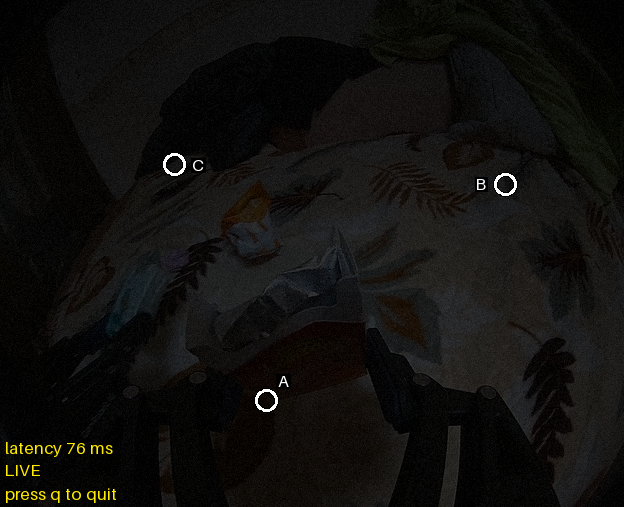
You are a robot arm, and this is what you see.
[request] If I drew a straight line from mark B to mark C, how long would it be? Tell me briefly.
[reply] My estimate is 72.3 cm.
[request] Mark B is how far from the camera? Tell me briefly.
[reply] Somewhere near 24.0 cm.
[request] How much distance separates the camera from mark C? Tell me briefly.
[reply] Maybe 52.7 cm.
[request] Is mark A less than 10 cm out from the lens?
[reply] no
